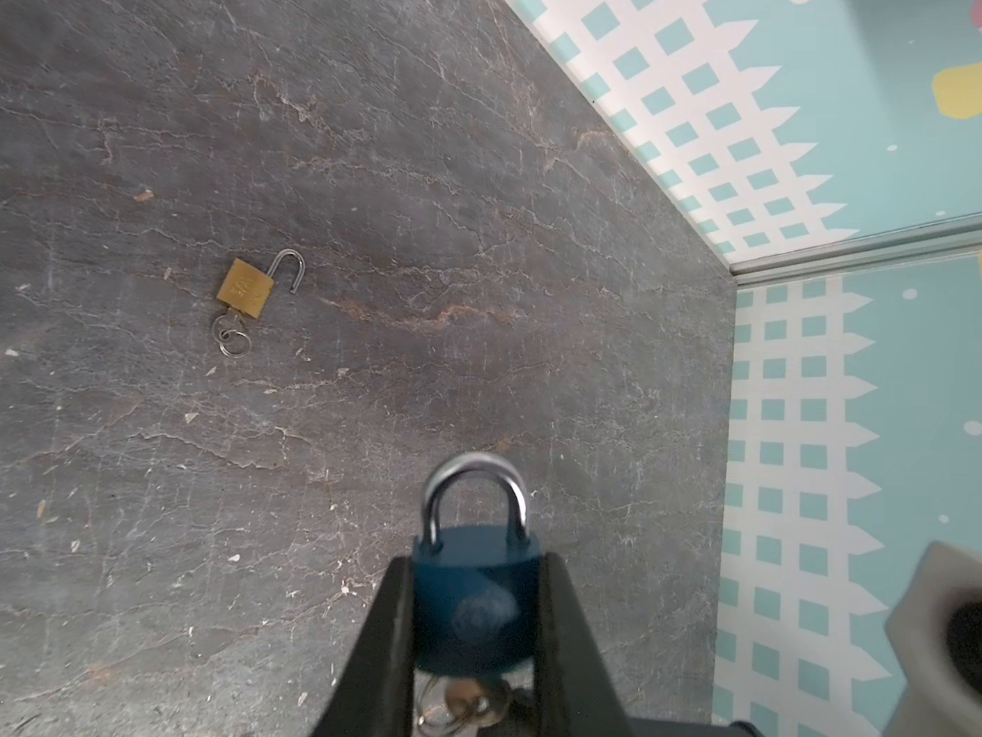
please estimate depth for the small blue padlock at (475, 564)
0.084 metres
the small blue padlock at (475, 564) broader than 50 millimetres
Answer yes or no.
no
